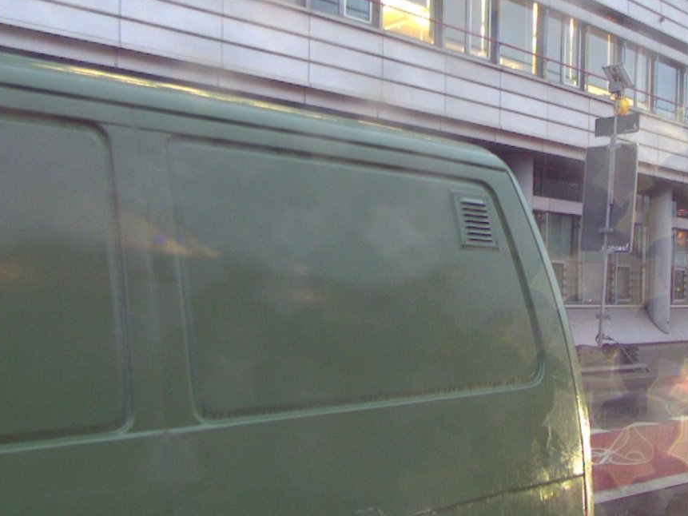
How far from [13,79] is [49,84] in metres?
0.09

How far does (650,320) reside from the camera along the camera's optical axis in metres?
20.2

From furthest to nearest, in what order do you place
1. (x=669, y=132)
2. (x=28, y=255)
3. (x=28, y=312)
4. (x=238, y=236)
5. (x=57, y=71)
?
(x=669, y=132) → (x=238, y=236) → (x=57, y=71) → (x=28, y=312) → (x=28, y=255)

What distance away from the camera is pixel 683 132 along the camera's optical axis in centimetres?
2005

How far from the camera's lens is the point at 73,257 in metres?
1.28

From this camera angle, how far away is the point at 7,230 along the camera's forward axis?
4.08 ft

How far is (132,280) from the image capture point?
1.29 meters

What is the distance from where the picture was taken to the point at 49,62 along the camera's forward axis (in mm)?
1405

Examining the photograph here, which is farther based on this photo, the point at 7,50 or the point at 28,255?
the point at 7,50

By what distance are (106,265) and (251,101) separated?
451mm

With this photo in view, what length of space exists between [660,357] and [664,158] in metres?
5.21

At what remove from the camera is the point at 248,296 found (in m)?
1.37

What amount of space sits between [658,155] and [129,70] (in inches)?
772

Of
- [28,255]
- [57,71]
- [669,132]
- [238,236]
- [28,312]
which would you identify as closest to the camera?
[28,255]

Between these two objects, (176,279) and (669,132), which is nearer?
(176,279)

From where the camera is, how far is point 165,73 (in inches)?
63.7

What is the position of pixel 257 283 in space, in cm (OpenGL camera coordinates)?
(-15, -5, -141)

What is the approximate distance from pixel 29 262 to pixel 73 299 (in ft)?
0.47

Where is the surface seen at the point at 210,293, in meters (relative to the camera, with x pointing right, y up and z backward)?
(-0.22, -0.06, -1.34)

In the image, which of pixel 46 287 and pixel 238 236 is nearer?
pixel 46 287

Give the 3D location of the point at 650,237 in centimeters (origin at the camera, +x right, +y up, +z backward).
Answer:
(841, 54, -2101)

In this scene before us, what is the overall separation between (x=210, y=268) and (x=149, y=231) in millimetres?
111

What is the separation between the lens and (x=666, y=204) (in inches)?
805
